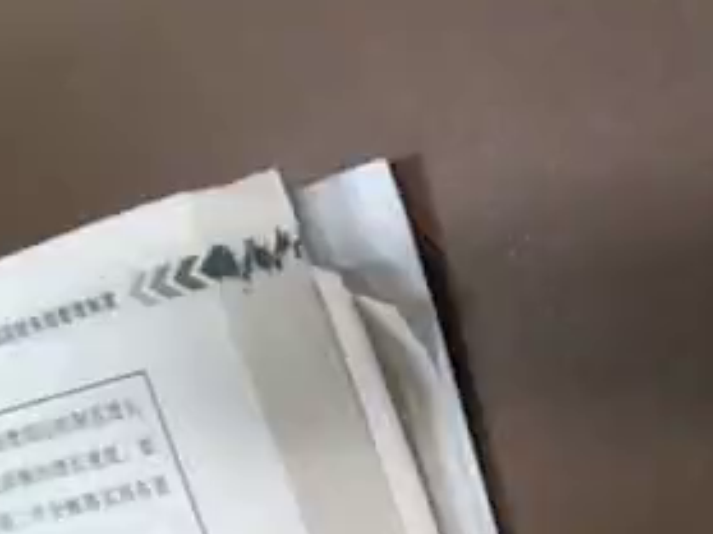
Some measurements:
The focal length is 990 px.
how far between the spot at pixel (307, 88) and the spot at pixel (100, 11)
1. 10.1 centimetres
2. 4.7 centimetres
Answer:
2. 4.7 centimetres
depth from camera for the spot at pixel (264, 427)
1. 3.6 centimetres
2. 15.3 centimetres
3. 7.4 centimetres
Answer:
2. 15.3 centimetres
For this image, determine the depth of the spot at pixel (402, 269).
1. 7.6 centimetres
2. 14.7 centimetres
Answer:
2. 14.7 centimetres
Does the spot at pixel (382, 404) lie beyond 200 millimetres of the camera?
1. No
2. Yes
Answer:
1. No
